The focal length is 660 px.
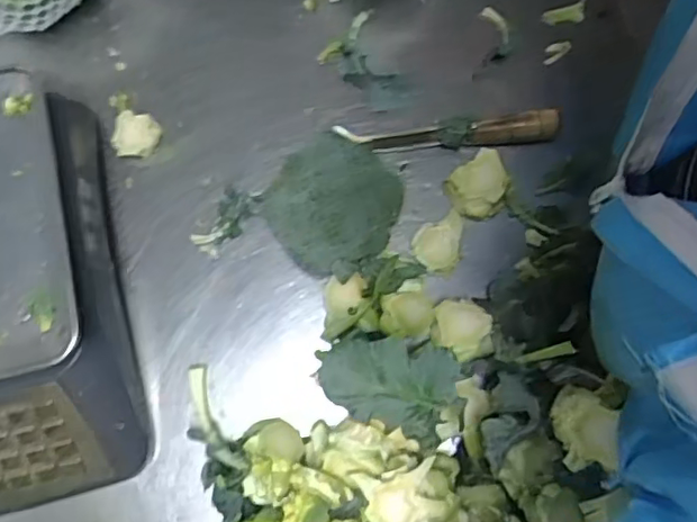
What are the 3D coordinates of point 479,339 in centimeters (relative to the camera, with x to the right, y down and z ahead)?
(10.7, 6.4, 54.2)

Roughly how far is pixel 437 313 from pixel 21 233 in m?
0.335

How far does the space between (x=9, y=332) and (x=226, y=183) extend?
22.6 cm

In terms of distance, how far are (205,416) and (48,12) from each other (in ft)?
1.275

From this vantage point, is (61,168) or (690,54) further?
(61,168)

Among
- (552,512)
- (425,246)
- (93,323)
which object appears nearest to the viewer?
(552,512)

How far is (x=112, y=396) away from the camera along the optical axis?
53.3cm

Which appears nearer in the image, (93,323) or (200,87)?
(93,323)

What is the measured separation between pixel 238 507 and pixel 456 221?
306 millimetres

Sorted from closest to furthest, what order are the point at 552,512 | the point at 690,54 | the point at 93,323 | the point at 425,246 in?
the point at 690,54 → the point at 552,512 → the point at 93,323 → the point at 425,246

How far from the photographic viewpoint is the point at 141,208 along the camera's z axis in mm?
612

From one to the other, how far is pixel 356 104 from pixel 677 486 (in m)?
0.453

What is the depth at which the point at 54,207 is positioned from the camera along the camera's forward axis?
1.657 feet

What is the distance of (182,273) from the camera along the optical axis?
598 mm

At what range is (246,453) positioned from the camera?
0.531 m

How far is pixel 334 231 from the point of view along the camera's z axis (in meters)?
0.532

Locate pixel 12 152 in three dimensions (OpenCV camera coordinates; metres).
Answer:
(-0.260, -0.084, 0.512)

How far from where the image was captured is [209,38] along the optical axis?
0.651 meters

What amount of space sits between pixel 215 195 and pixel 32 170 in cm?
16.0

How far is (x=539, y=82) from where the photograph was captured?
0.618m

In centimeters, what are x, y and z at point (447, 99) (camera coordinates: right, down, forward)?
(9.3, -15.1, 62.0)

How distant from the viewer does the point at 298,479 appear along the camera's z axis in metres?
0.501

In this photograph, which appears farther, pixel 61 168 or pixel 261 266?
pixel 261 266
